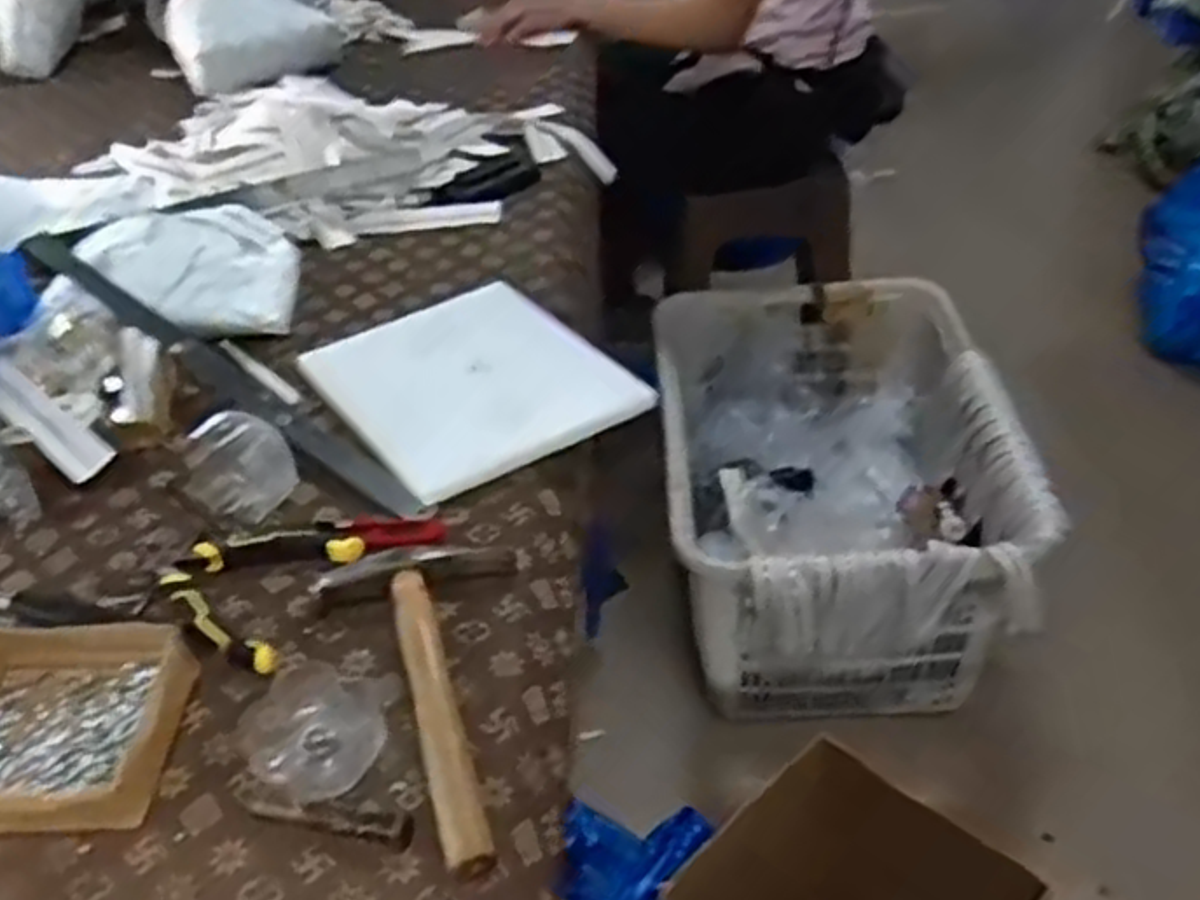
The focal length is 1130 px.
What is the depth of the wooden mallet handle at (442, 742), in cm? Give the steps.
Edges: (400, 571), (474, 874)
Physical size: about 17.9 cm
Size in the image = sqrt((474 - 400)^2 + (874 - 571)^2) = 312 px
Distance = focal length * physical size / size in the image = 1130 * 17.9 / 312 = 64.8 cm
